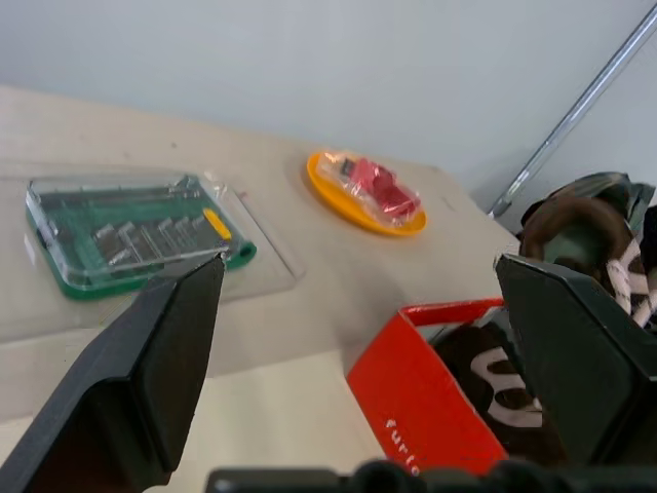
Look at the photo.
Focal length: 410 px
The camera is separated from the green circuit board at pixel (133, 238) by 12 in.
As the crow flies, the point at (577, 292) to the green circuit board at pixel (133, 238) is 12 in.
A string stretched from the point at (285, 282) to the open orange-red cardboard shoebox at pixel (421, 396) would measure 7 in.
The open orange-red cardboard shoebox at pixel (421, 396) appears at a camera distance of 10 in.
